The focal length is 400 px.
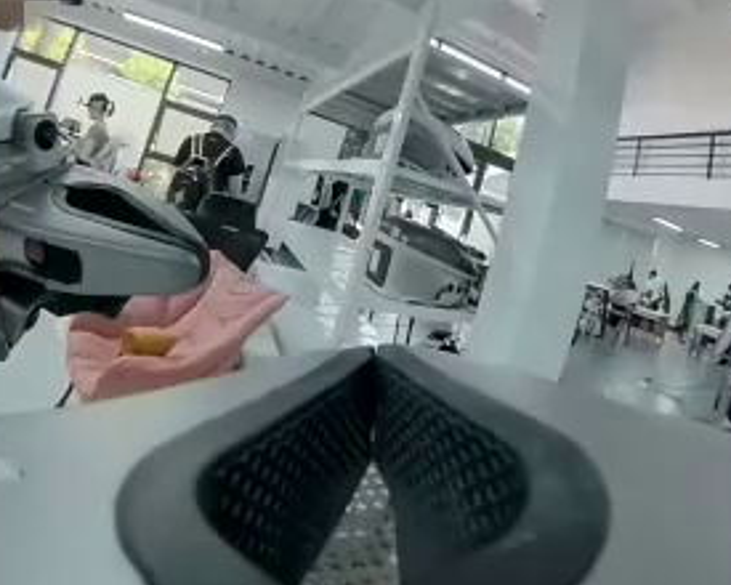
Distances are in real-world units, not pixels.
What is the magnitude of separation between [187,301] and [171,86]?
14.879 feet

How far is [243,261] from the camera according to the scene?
2367 mm

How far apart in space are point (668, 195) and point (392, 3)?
20.915 feet

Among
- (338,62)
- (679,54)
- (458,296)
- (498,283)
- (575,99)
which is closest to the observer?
(575,99)

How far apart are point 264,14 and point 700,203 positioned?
23.560ft

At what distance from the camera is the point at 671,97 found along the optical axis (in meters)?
5.57

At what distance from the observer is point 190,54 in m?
4.74

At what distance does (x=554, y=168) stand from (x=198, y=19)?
453.1cm

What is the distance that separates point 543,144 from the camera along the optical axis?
1.17 metres

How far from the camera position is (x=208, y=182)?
2.65 metres

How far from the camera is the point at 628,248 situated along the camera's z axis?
6.99m

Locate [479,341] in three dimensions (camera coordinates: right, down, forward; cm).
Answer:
(38.5, 17.8, 138.7)

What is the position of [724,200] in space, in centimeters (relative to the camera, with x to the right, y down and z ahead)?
(568.3, -101.0, 497.1)

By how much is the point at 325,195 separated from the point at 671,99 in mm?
6483

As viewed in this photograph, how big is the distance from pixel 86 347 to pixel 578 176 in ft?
6.43

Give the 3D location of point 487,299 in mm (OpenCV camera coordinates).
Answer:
(415, 34, 1372)

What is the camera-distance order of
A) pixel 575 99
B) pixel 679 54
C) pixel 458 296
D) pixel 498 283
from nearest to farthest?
pixel 575 99 → pixel 498 283 → pixel 458 296 → pixel 679 54

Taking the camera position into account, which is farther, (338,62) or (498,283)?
(338,62)

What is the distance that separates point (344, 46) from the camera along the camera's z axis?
13.123 ft

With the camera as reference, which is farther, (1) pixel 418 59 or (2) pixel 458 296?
(2) pixel 458 296

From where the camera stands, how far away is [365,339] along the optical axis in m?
2.31

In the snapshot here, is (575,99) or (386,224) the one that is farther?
(386,224)

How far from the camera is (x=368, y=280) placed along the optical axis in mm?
1543
